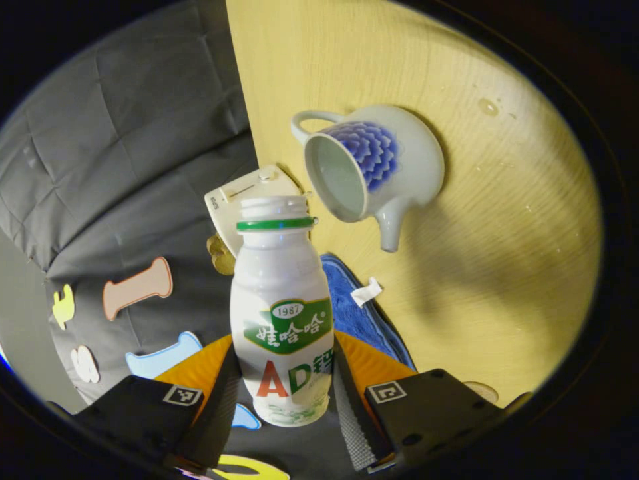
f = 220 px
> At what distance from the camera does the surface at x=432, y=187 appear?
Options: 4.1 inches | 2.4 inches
4.1 inches
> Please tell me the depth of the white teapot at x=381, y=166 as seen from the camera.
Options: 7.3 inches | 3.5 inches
3.5 inches
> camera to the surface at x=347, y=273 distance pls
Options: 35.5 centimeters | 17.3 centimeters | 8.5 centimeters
35.5 centimeters
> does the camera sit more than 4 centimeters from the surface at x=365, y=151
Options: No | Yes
Yes
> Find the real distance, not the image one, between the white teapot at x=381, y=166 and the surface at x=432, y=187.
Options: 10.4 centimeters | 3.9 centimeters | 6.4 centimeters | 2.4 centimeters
3.9 centimeters
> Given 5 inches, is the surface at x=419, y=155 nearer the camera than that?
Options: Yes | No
Yes
